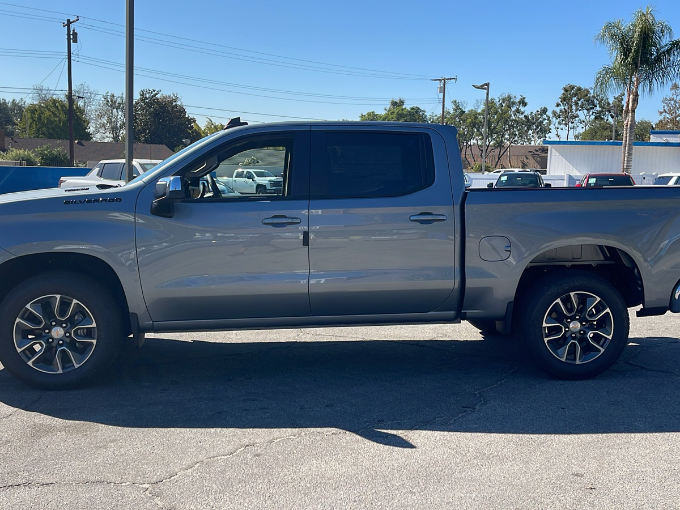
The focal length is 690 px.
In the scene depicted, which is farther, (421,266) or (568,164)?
(568,164)

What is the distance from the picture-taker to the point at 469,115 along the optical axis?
224 ft

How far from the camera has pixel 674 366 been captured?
6261mm

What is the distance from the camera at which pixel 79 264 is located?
18.1ft

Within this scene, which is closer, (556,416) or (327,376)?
(556,416)

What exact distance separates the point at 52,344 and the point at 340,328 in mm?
3336

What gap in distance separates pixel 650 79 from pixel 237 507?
32905mm

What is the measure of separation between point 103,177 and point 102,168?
43 centimetres

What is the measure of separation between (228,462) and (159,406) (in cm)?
120

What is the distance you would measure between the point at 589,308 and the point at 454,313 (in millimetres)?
1099

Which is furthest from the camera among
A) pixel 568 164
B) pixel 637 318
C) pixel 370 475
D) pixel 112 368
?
pixel 568 164

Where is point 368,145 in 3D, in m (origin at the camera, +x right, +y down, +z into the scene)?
(0.23, -0.89, 5.68)

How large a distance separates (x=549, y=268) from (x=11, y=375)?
15.3ft

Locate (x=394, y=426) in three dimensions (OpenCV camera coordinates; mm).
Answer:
(368, 1159, 4681)

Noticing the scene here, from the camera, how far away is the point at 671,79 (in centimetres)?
3150

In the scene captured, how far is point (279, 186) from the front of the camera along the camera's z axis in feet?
18.3

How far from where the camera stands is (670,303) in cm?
585

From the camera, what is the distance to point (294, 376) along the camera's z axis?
5864mm

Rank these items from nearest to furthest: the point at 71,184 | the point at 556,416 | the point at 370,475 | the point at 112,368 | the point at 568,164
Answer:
1. the point at 370,475
2. the point at 556,416
3. the point at 112,368
4. the point at 71,184
5. the point at 568,164

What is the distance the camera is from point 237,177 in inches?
225

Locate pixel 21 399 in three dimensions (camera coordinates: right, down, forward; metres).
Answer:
(-2.42, 1.10, 5.22)

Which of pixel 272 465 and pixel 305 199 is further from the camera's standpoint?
pixel 305 199

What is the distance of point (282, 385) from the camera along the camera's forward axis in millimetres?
5608
